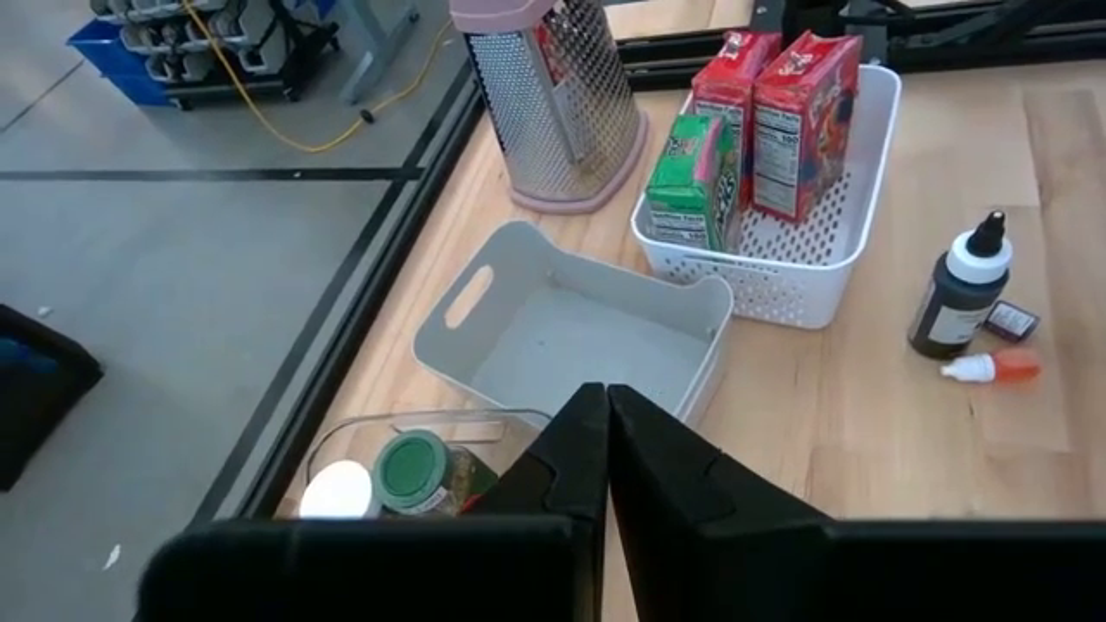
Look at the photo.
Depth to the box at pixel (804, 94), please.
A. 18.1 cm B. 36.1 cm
B. 36.1 cm
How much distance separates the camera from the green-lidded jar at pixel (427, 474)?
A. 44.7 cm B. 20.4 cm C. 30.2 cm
C. 30.2 cm
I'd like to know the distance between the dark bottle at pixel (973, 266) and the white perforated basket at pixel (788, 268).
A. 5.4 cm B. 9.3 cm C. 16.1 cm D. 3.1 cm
B. 9.3 cm
